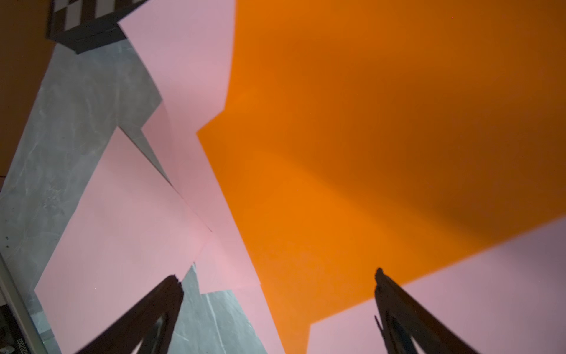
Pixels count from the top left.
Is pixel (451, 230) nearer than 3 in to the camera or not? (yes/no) No
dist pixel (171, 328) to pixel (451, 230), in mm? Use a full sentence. distance from pixel (171, 328) to pixel (451, 230) is roughly 187 mm
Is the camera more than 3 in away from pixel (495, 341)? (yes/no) Yes
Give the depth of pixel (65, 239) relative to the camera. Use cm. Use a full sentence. Looking through the camera, pixel (65, 239) is about 30.6 cm away.
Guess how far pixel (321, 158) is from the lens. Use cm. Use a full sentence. Pixel (321, 158) sits 18.2 cm from the camera.
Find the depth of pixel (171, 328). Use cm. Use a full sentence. From the viewpoint of this photo, pixel (171, 328) is 8.9 cm away.
